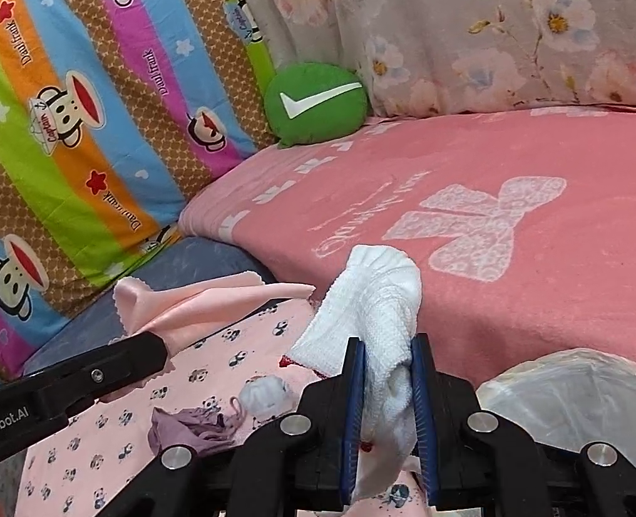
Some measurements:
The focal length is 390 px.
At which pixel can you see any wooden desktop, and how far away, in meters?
I can't see the wooden desktop here.
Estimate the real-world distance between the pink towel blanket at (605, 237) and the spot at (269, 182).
0.827m
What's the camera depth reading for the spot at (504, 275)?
0.397m
